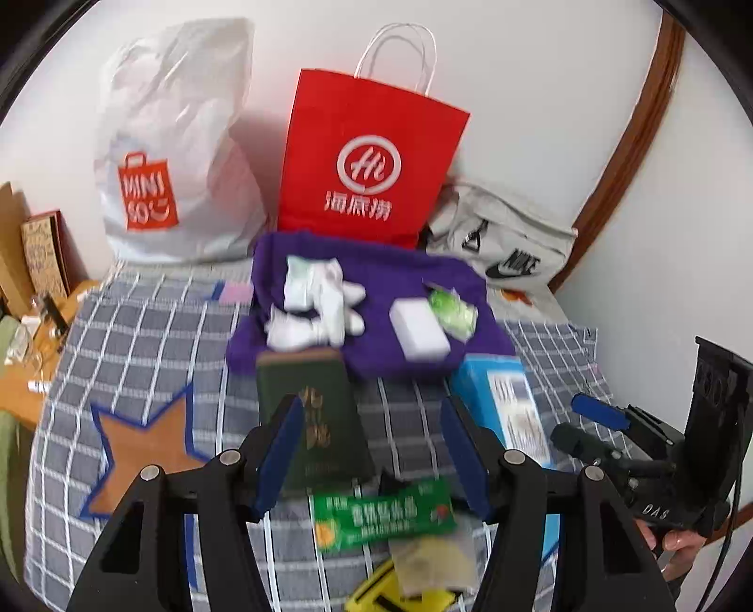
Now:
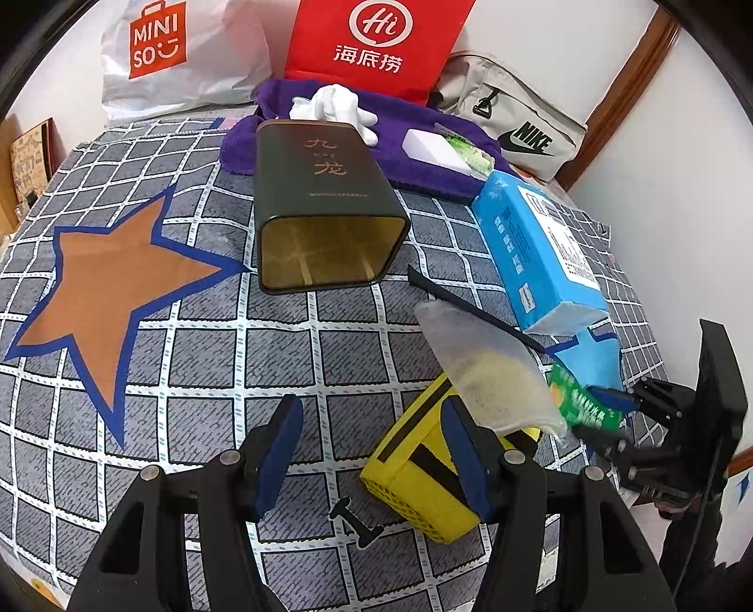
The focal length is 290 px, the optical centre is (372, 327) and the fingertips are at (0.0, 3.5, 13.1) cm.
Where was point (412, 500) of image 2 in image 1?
out of view
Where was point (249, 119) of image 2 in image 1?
[247, 322]
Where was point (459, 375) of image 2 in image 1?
[410, 555]
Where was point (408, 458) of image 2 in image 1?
[374, 600]
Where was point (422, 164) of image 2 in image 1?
[403, 358]
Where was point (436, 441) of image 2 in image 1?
[391, 589]
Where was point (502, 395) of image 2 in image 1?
[436, 568]
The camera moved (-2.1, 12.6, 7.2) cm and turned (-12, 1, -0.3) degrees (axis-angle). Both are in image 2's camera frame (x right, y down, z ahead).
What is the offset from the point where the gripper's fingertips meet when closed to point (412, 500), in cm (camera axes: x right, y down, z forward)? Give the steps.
In image 1: out of view, so can't triangulate
Depth ≈ 11.6 cm
Right of the camera ≈ 1.9 cm
Down from the camera ≈ 8.0 cm
From the fingertips = (right, down, depth) - fingertips = (1.9, 8.0, 11.6) - (0.0, 3.5, 13.1) = (1.9, 4.5, -1.5) cm
Would closing now pinch that exact spot? no
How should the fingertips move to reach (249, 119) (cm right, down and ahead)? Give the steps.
In image 1: (247, 322)
Lens distortion: too large to triangulate
Depth ≈ 19.6 cm
Right of the camera ≈ -11.2 cm
Down from the camera ≈ -18.9 cm
From the fingertips = (right, down, depth) - fingertips = (-11.2, -18.9, 19.6) - (0.0, 3.5, 13.1) = (-11.2, -22.4, 6.5) cm
Would closing now pinch that exact spot? no
